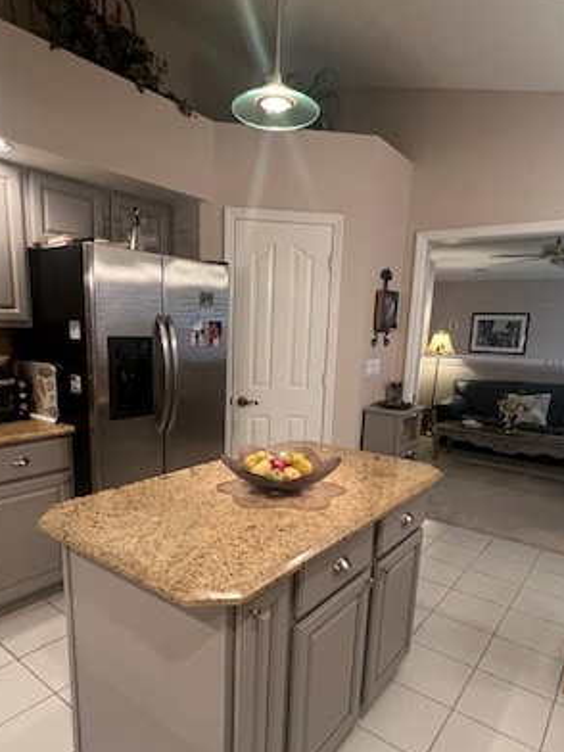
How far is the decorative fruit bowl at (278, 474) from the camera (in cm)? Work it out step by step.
Opposite edges: (231, 471), (340, 458)
Real size ≈ 36.2 cm
Apparent size = √((340 - 231)² + (471 - 458)²) = 110 px
Focal length ≈ 490 px
Distance = focal length · real size / apparent size = 490 · 36.2 / 110 = 161.3 cm
